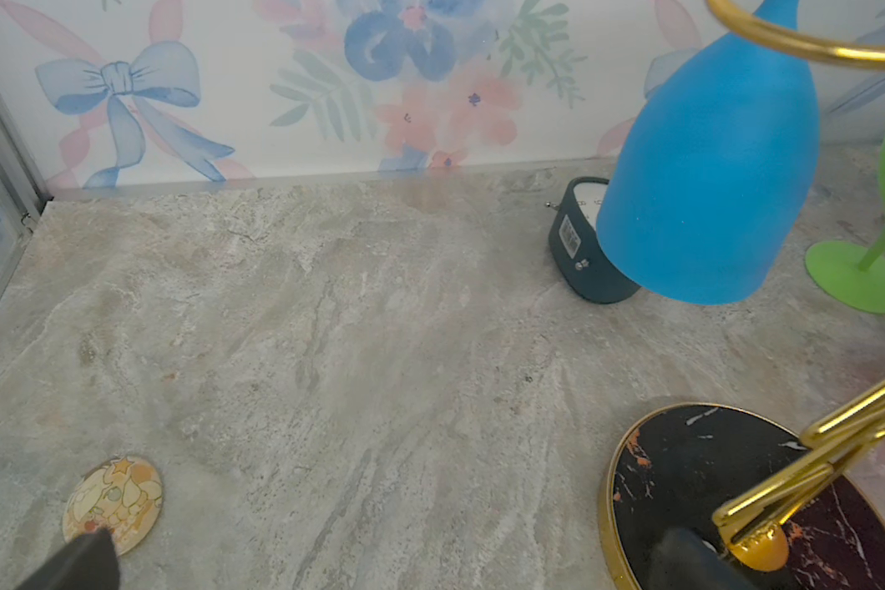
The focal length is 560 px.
Is the small clock still farther away than 30 inches along the line the tool tip is pointing? (yes/no) Answer: No
Say whether the arm needs to shift left or right to align with the round patterned disc at (114, 500). Answer: Left
Lateral offset direction of the small clock relative to the TCP: left or right? Answer: Right
How far should I advance the hand so its fingertips are level with the round patterned disc at (114, 500)? Report lengths in inches. A rough figure will do. Don't use digits. Answer: Seven inches
